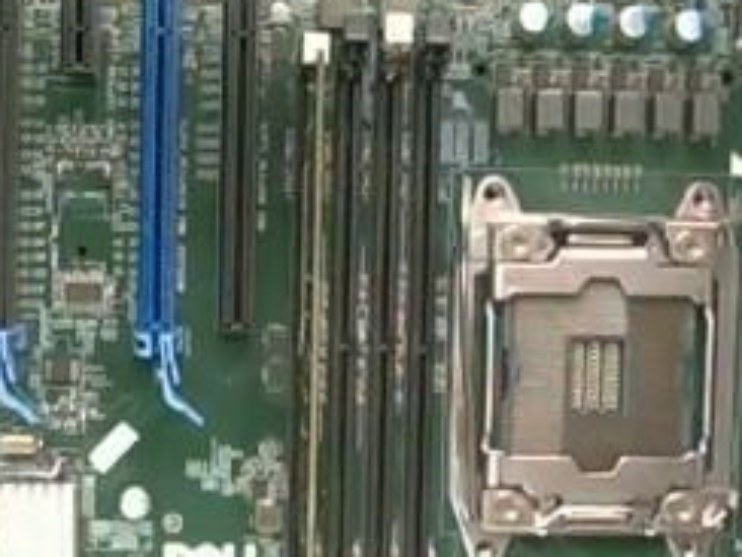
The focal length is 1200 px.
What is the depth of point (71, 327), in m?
0.311
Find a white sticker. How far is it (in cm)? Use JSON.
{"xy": [120, 439], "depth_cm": 31.3}
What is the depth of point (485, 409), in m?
0.313
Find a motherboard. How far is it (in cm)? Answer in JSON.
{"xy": [345, 299], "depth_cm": 31.1}
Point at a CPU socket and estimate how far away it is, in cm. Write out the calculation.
Pixel: (594, 378)
Edges: (591, 533), (597, 216)
Apparent size = √((597 - 591)² + (533 - 216)²) = 317 px
Real size ≈ 8.3 cm
Depth = focal length · real size / apparent size = 1200 · 8.3 / 317 = 31.4 cm
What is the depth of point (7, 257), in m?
0.305
